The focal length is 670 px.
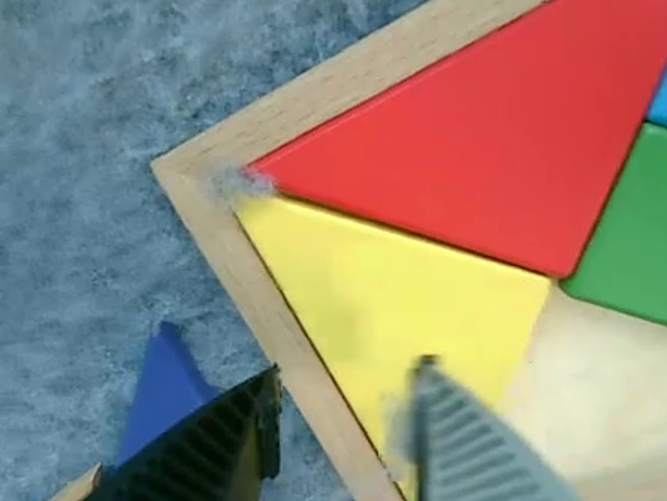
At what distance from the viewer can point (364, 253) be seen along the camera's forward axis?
13.4 cm

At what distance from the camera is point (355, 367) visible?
14.4cm

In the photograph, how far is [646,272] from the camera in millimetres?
136

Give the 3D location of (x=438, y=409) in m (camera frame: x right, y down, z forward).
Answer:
(0.018, 0.026, 0.112)

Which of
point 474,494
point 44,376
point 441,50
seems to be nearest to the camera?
point 474,494

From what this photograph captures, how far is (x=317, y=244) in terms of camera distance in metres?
0.134

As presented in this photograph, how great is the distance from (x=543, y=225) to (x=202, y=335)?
7.6 cm

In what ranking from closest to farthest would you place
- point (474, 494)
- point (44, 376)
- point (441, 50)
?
1. point (474, 494)
2. point (441, 50)
3. point (44, 376)

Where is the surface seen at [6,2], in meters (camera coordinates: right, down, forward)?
(-0.063, -0.048, 0.132)

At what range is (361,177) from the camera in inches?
5.17

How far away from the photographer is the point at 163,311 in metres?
0.149

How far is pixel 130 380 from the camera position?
154 millimetres

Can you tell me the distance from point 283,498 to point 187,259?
2.52 inches

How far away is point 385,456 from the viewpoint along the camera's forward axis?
0.494 ft

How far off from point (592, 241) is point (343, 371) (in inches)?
2.23

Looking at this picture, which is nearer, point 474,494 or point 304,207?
point 474,494

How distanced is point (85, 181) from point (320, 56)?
0.055m

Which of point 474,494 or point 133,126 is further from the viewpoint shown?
point 133,126

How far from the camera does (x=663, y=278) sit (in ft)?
0.447

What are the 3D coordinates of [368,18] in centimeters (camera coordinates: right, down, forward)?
(0.7, -4.4, 13.2)

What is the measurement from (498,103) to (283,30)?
0.142 feet

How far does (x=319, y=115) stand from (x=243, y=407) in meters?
0.056

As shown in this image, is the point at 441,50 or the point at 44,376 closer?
the point at 441,50
